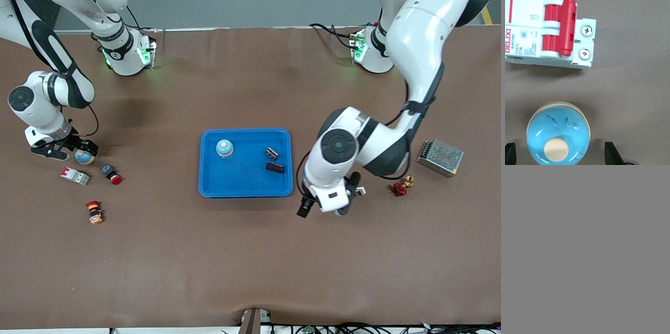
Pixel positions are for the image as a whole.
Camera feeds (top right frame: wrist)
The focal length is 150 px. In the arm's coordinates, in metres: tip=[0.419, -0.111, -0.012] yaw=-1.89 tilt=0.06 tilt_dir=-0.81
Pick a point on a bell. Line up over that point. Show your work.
Bell: at (557, 142)
Spot straight below the gripper: (560, 145)
Offset right in the picture ≈ 0.000 m
Offset up in the picture ≈ 0.020 m
Picture right, in the arm's axes = (cos(yaw), sin(yaw)) = (cos(-1.89), sin(-1.89)) = (-0.314, -0.949)
Picture up, in the arm's axes = (-sin(yaw), cos(yaw)) = (0.949, -0.314)
Move = offset right × picture right + offset up × picture up = 0.000 × (-0.314, -0.949) + 0.020 × (0.949, -0.314) = (0.019, -0.006) m
Goal = tip + move = (0.419, -0.111) + (0.019, -0.006) = (0.438, -0.117) m
Distance to move = √(0.019² + (-0.006)²) = 0.01992 m
Lined up already (within 0.02 m)? 0.01992 < 0.02, so yes
